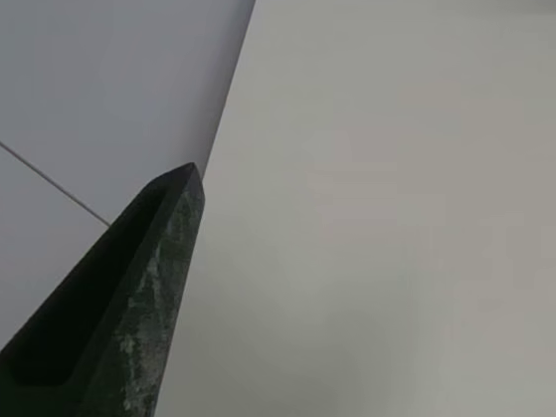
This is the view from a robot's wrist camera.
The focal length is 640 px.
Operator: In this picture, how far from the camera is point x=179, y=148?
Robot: roughly 44.7 cm
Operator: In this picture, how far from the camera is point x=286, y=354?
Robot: roughly 36.5 cm
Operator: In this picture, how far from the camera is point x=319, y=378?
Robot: roughly 35.0 cm
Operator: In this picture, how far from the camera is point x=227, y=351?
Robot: roughly 37.9 cm
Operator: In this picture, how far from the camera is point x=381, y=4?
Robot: roughly 46.8 cm
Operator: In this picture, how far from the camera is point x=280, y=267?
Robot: roughly 39.3 cm
